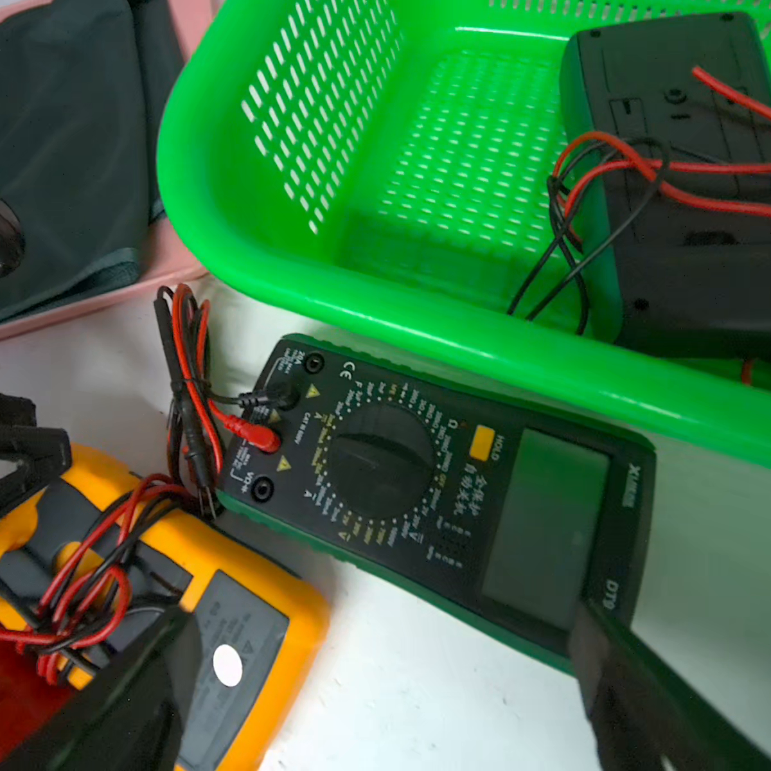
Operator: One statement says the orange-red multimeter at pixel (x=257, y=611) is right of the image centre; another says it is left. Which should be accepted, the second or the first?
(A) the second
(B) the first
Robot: (A)
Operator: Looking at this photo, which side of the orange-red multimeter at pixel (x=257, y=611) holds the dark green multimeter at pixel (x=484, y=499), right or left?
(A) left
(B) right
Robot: (B)
